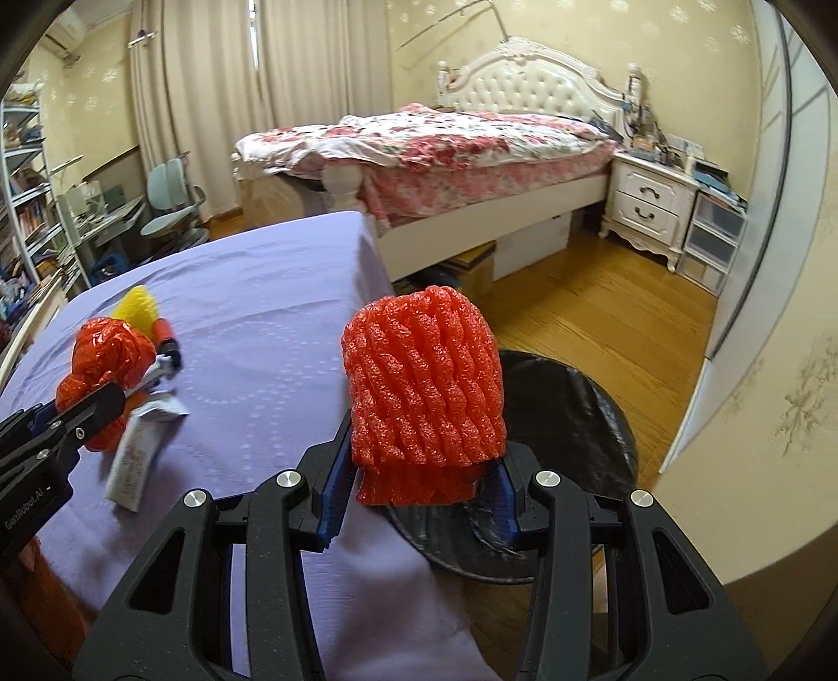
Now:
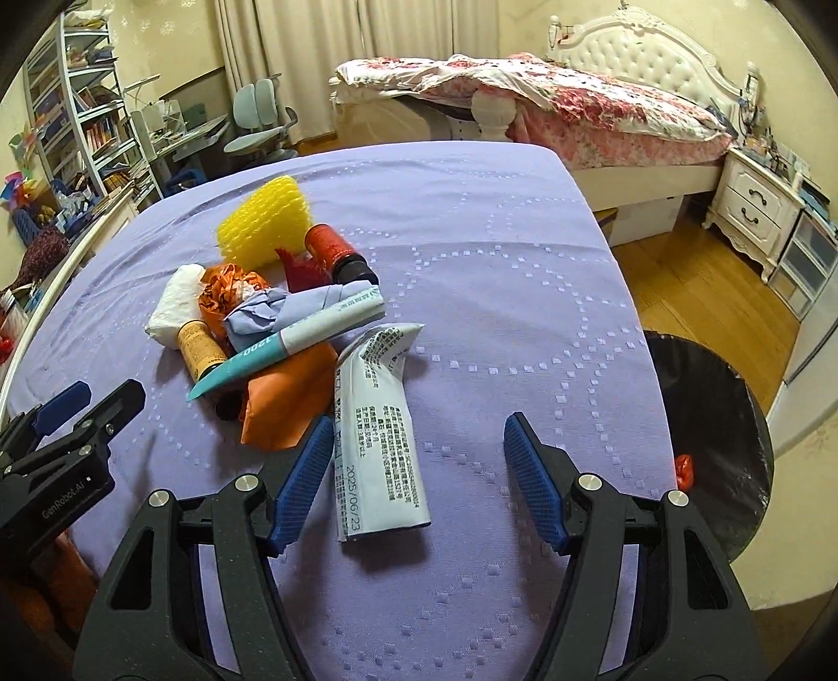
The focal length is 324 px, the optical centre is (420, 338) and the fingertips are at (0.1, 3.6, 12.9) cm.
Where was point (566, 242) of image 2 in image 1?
[310, 300]
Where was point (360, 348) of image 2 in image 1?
[139, 411]
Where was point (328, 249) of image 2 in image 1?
[157, 337]
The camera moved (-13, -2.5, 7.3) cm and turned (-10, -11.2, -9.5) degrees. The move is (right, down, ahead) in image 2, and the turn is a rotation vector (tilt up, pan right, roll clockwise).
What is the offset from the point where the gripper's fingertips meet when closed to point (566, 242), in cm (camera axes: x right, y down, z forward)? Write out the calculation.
Match in image 1: (310, 300)
Lens distortion: too large to triangulate
Depth by eye: about 19.8 cm
Right of the camera: about 10.0 cm
Down from the camera: about -6.6 cm
Offset = (right, down, depth) - fingertips = (10.0, -6.6, 19.8) - (0.1, 3.6, 12.9) = (9.9, -10.2, 6.9) cm
Between the fingers? no
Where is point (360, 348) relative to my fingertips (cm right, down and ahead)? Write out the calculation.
Match in image 1: (139, 411)
Lens distortion: too large to triangulate
Depth by eye: about 12.8 cm
Right of the camera = (x - centre x) * depth / focal length = (360 - 420) * 12.8 / 324 = -2.4 cm
Down from the camera = (y - centre y) * depth / focal length = (348 - 338) * 12.8 / 324 = 0.4 cm
Offset = (right, down, depth) - fingertips = (-2.4, 0.4, 12.8) - (0.1, 3.6, 12.9) = (-2.5, -3.2, -0.1) cm
Between the fingers? no
